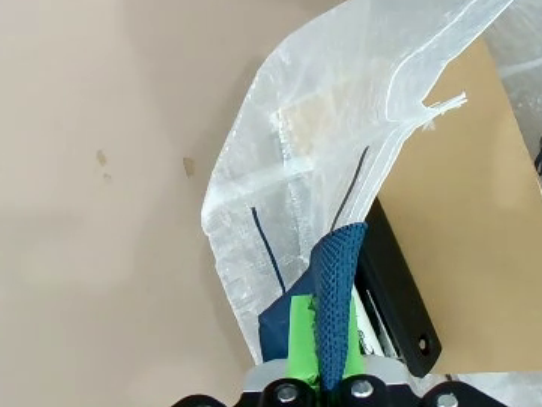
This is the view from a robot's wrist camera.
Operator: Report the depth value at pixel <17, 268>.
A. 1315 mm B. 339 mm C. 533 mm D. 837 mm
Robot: B.
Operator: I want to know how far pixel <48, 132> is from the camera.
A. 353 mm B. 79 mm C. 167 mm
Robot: A.
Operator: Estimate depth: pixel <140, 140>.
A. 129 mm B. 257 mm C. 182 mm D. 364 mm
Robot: D.
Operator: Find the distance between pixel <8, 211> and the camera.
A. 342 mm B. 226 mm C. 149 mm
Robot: A.
